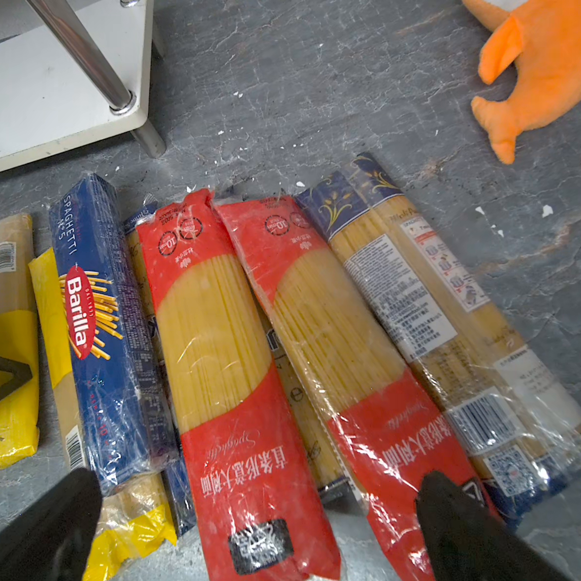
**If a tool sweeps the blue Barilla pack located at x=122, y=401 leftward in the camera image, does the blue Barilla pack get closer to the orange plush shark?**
No

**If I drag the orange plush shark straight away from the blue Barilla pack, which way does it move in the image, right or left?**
Right

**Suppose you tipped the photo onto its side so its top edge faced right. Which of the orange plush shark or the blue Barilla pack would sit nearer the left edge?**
The blue Barilla pack

